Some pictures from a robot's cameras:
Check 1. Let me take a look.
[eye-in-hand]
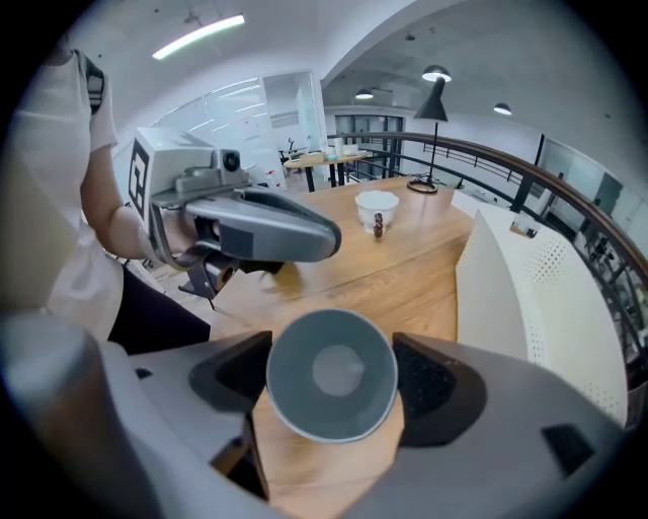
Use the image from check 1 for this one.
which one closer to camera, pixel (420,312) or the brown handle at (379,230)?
Pixel (420,312), by the look of it.

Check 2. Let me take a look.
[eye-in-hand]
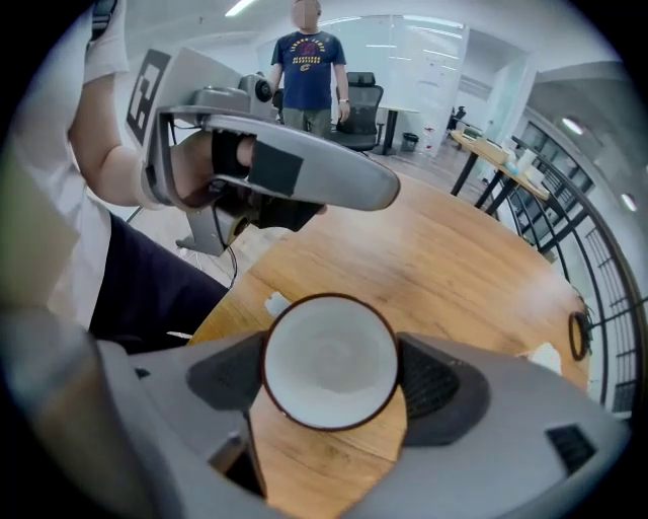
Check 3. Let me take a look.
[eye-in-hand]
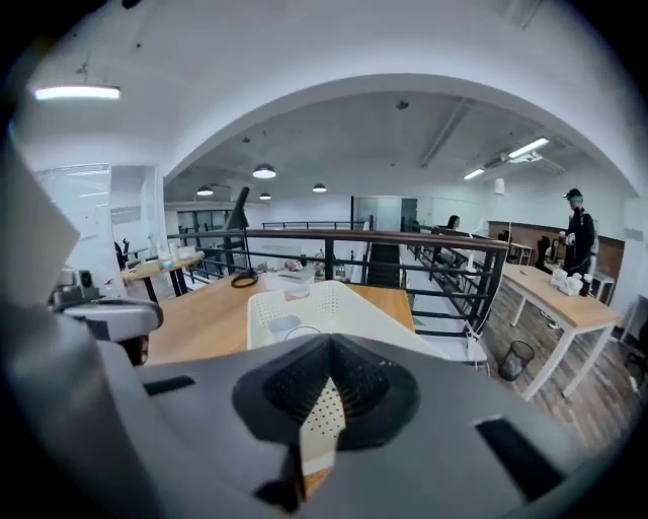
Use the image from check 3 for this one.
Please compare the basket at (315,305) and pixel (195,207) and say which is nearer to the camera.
The nearer one is the basket at (315,305).

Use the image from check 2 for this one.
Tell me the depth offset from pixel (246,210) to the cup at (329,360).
Depth difference is -2.9 cm.

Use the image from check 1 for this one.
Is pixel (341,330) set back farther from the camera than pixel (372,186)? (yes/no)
No

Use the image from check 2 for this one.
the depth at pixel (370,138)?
Approximately 136.0 cm.

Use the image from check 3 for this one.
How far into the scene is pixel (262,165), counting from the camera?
It's roughly 283.5 cm from the lens.

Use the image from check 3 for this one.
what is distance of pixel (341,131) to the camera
The depth is 295.0 cm.

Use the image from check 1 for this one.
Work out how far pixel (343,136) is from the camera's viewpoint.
Roughly 218.6 cm.

